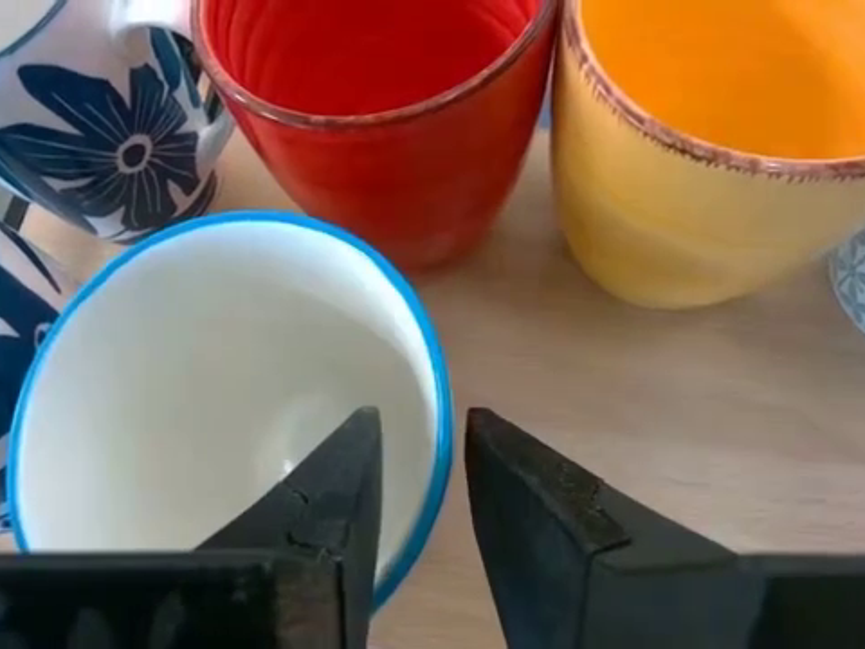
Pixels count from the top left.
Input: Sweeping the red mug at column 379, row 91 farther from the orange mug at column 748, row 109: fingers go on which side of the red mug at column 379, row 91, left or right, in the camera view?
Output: Right
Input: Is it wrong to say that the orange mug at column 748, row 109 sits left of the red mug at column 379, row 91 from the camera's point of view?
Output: Yes
